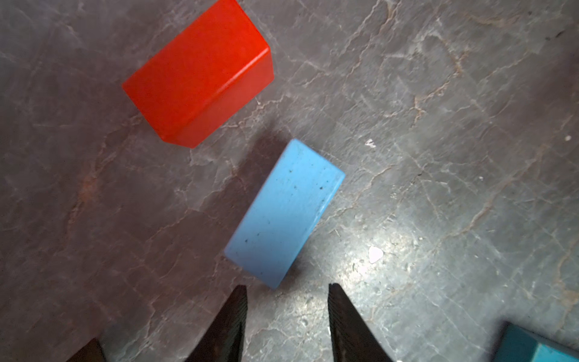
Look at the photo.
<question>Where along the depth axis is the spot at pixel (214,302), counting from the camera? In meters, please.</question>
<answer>0.118 m</answer>
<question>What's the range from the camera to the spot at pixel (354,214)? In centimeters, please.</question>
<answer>11.7 cm</answer>
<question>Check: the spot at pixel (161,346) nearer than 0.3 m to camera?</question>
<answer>yes</answer>
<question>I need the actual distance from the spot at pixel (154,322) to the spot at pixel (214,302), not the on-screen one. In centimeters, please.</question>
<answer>3.7 cm</answer>
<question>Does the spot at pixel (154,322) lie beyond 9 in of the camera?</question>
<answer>no</answer>
